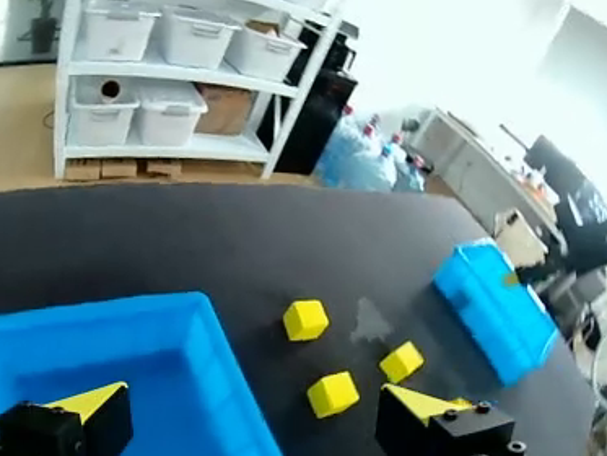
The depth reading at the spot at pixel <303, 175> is 209 cm.
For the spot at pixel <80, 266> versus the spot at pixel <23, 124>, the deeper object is the spot at pixel <23, 124>.
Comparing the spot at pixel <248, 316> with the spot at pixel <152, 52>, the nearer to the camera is the spot at pixel <248, 316>.
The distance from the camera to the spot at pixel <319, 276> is 42 cm.
